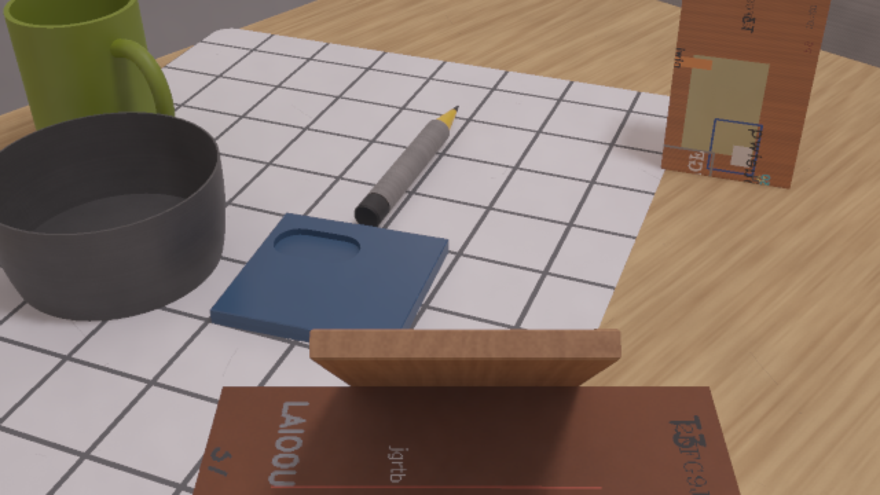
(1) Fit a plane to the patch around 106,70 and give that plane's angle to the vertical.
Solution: 0 deg
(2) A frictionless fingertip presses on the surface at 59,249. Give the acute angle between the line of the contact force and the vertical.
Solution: 89 deg
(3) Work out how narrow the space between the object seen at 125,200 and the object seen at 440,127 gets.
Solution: 6.6 centimeters
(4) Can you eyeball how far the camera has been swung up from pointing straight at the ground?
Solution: 55 deg
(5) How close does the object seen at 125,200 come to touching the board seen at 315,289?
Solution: 1.6 centimeters
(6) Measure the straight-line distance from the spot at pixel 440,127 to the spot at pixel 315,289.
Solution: 16.0 centimeters
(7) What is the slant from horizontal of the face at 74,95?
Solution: 90 deg
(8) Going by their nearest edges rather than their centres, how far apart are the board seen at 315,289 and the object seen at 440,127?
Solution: 0.7 centimeters
